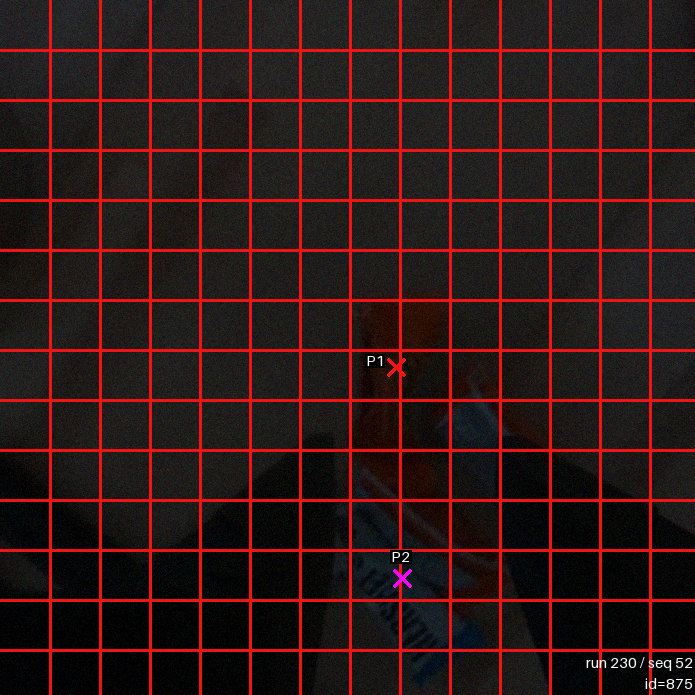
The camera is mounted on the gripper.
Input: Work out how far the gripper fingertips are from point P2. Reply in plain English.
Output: Looks like 15.9 centimeters.
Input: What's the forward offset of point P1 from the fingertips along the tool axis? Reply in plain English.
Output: Estimated 12.3 centimeters.
